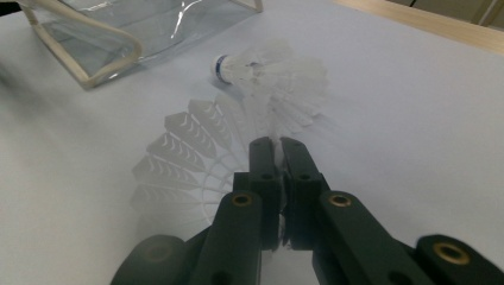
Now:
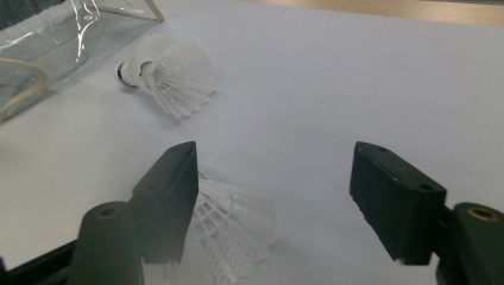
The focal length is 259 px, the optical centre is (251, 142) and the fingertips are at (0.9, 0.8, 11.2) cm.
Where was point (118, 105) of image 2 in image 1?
[208, 99]
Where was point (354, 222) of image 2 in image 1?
out of view
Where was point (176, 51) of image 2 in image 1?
[291, 60]
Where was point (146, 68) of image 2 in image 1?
[253, 69]
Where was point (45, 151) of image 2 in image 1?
[129, 133]
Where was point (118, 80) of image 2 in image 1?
[213, 72]
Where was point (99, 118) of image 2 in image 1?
[187, 110]
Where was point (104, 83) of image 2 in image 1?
[194, 70]
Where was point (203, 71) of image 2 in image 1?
[314, 89]
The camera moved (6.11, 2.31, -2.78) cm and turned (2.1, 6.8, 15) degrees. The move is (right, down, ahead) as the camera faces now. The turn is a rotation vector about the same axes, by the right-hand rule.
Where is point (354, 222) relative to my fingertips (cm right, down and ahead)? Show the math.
Same point in image 1: out of view, so can't triangulate
Estimated depth ≈ 15.7 cm
Right of the camera = (x - centre x) * depth / focal length = (354 - 251) * 15.7 / 259 = 6.2 cm
Down from the camera = (y - centre y) * depth / focal length = (222 - 142) * 15.7 / 259 = 4.8 cm
From the fingertips = (right, down, depth) - fingertips = (6.2, 4.8, 15.7) - (0.9, 0.8, 11.2) = (5.3, 4.0, 4.5) cm
Between the fingers? no
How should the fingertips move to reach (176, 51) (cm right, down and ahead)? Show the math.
Same point in image 1: (291, 60)
Lens distortion: small
Without the rotation = (291, 60) rotated by (-2.1, -6.8, -15) degrees = (239, 67)
Parallax in x = 239 - 176 = 63 px
Pixels from centre = 239 - 251 = -12 px
Depth = (focal length * move right - pixels from centre * move ahead) / parallax = (259 * 6.11 - (-12) * (-2.78)) / 63 = (1582.49 - 33.36) / 63 = 1549.13 / 63 = 24.6 cm
Right of the camera = (x - centre x) * depth / focal length = (176 - 251) * 24.6 / 259 = -7.1 cm
Down from the camera = (y - centre y) * depth / focal length = (51 - 142) * 24.6 / 259 = -8.6 cm
From the fingertips = (right, down, depth) - fingertips = (-7.1, -8.6, 24.6) - (0.9, 0.8, 11.2) = (-8.0, -9.4, 13.4) cm
Between the fingers? no
